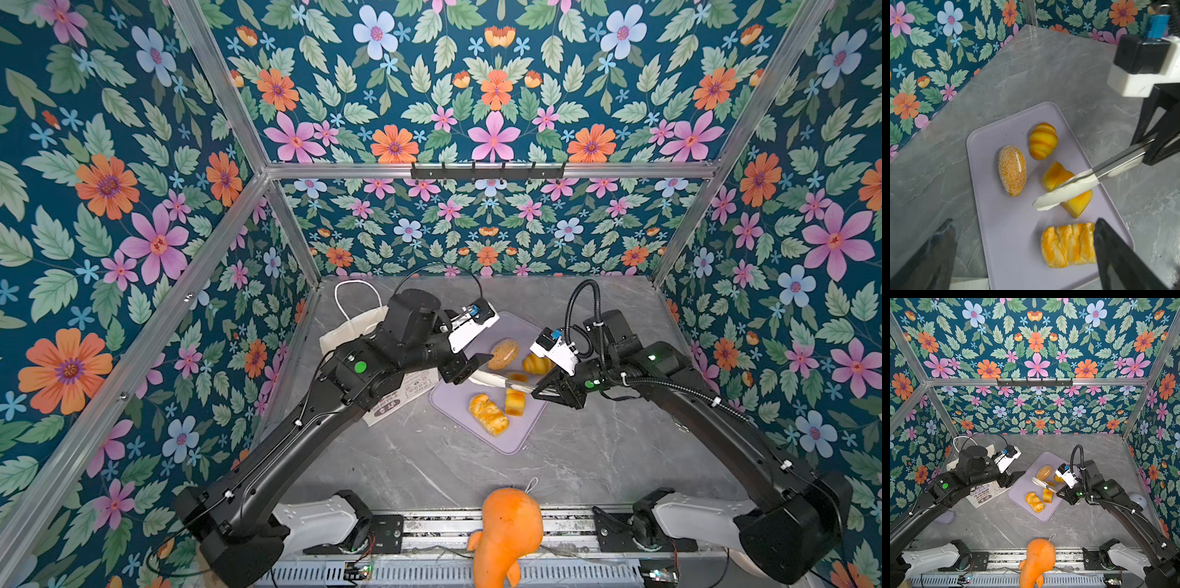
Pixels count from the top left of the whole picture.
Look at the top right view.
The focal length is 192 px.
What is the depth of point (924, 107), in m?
0.60
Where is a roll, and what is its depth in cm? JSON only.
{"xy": [1069, 245], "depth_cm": 32.7}
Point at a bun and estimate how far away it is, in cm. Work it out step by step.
Location: (1012, 170)
Edge pixels: (998, 172), (1026, 169)
Apparent size = √((1026 − 998)² + (172 − 169)²) = 28 px
Physical size ≈ 6.0 cm
Distance from the camera = focal length × physical size / apparent size = 192 × 6.0 / 28 = 41.1 cm
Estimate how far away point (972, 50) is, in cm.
67.2
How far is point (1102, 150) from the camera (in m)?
0.46
